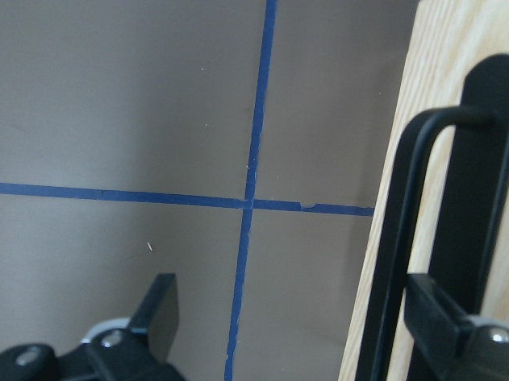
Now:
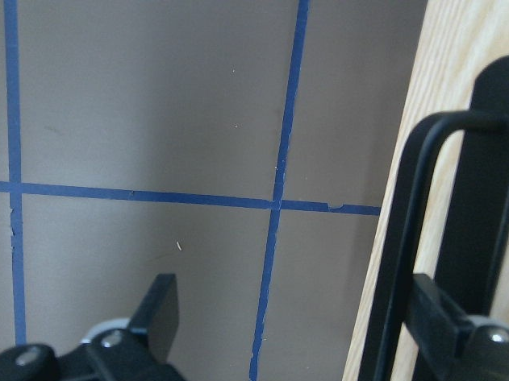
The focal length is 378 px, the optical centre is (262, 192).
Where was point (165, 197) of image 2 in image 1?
[135, 197]
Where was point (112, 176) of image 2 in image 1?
[80, 176]
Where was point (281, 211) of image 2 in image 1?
[254, 210]
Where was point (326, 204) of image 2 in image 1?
[298, 204]
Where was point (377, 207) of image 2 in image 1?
[350, 206]
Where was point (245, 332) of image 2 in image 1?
[219, 333]
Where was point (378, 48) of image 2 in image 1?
[347, 48]
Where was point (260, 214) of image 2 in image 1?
[232, 214]
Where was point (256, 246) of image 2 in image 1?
[229, 246]
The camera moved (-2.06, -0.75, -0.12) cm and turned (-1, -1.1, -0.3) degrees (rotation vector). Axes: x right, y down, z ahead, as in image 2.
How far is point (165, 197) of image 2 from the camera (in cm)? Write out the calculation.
Same point in image 1: (135, 197)
Lens distortion: small
Corrected for the turn = (135, 197) rotated by (1, 1.1, 0.3) degrees = (143, 190)
Disparity in x = 143 - 165 = -22 px
Pixels from centre = 143 - 262 = -119 px
Depth = (focal length * move right - pixels from centre * move ahead) / disparity = (378 * (-2.06) - (-119) * (-0.12)) / (-22) = (-778.68 - 14.28) / (-22) = -792.96 / (-22) = 36.0 cm
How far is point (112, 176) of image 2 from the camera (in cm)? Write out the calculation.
Same point in image 1: (80, 176)
Lens distortion: small
Corrected for the turn = (80, 176) rotated by (1, 1.1, 0.3) degrees = (89, 169)
Disparity in x = 89 - 112 = -23 px
Pixels from centre = 89 - 262 = -173 px
Depth = (focal length * move right - pixels from centre * move ahead) / disparity = (378 * (-2.06) - (-173) * (-0.12)) / (-23) = (-778.68 - 20.76) / (-23) = -799.44 / (-23) = 34.8 cm
